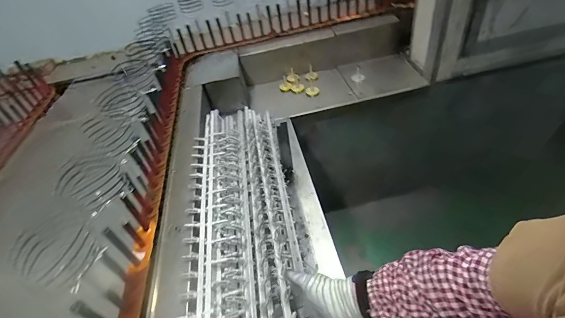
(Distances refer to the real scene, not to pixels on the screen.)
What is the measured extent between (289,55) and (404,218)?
97.1cm

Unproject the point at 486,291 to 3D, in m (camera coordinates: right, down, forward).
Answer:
(0.233, 0.151, 0.346)

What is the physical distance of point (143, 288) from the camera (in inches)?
25.52

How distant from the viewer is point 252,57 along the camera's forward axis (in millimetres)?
1486

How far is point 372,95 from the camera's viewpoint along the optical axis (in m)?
1.439

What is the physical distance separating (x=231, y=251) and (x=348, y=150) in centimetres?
94.9

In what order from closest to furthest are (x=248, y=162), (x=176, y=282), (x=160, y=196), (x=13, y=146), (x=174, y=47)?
(x=176, y=282) < (x=160, y=196) < (x=248, y=162) < (x=13, y=146) < (x=174, y=47)

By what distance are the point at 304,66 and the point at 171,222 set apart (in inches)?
41.29

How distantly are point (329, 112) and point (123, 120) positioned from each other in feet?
3.006

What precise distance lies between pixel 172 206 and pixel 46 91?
106.2cm

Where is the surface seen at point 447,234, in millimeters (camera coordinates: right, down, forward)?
(775, 354, 1425)

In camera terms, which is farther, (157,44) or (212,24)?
(212,24)

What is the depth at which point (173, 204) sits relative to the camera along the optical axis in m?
0.856

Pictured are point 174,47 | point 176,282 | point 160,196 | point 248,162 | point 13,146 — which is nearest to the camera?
point 176,282

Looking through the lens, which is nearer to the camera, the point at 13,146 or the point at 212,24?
the point at 13,146

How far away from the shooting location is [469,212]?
1.543m

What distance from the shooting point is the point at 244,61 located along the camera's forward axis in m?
1.494

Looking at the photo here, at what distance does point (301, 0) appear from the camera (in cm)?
143.2

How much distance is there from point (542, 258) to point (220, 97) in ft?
4.208

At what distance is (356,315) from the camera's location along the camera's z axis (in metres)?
0.475

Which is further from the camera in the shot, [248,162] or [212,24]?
[212,24]

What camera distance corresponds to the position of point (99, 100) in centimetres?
78.3

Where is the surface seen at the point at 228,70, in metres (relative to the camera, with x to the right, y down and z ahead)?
(-0.251, -0.407, 1.396)
